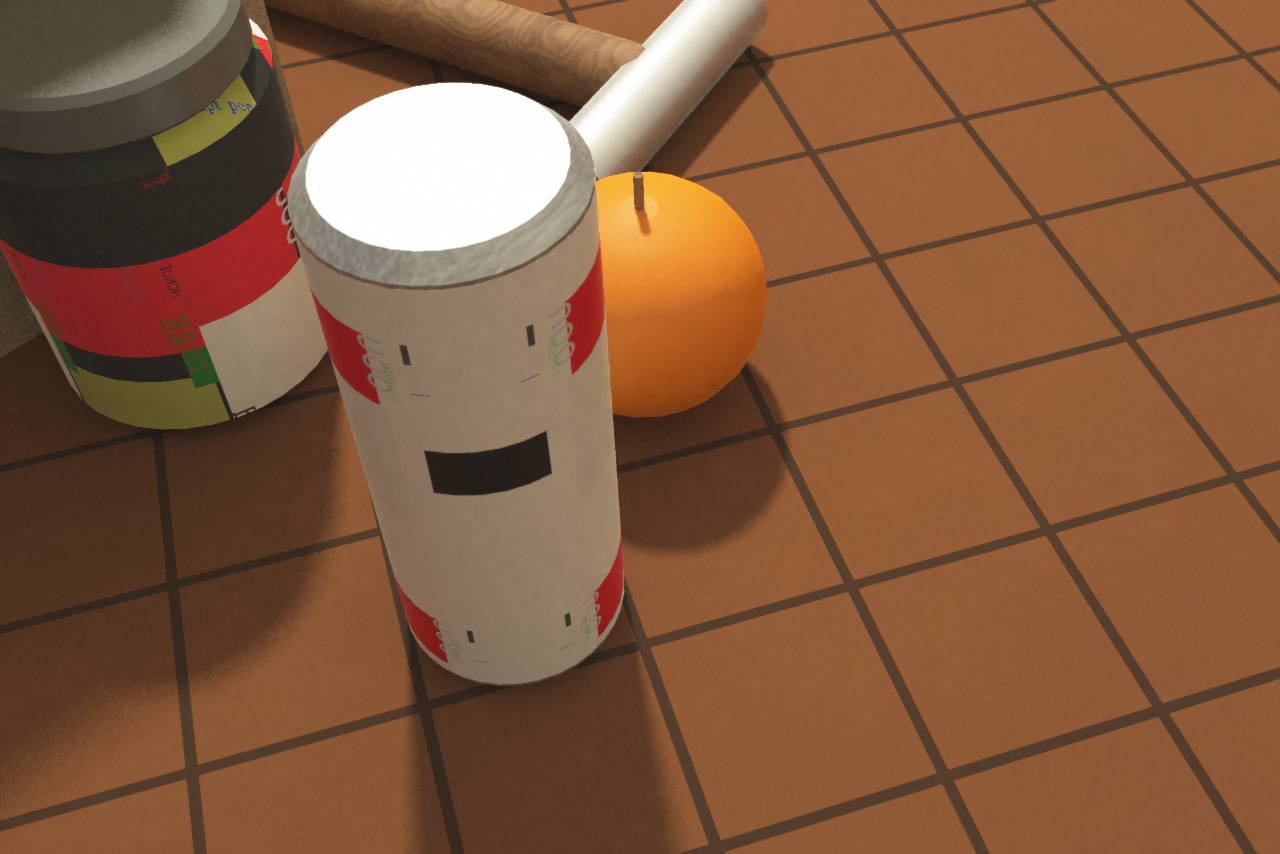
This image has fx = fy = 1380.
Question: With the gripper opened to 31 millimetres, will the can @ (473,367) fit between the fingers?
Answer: no

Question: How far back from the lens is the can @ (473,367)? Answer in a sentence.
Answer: The can @ (473,367) sits about 236 millimetres away.

